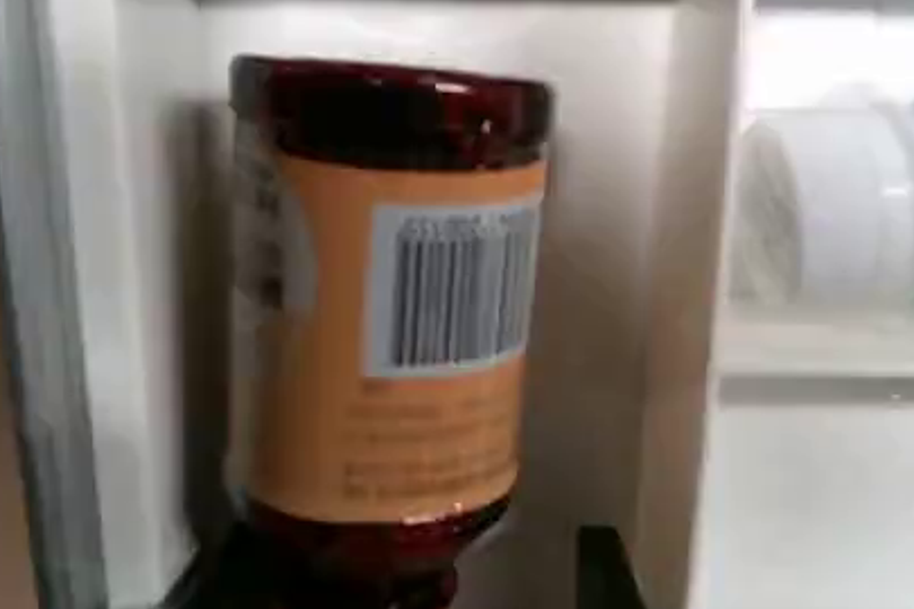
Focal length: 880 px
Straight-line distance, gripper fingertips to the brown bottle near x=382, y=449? About 5.2 cm.
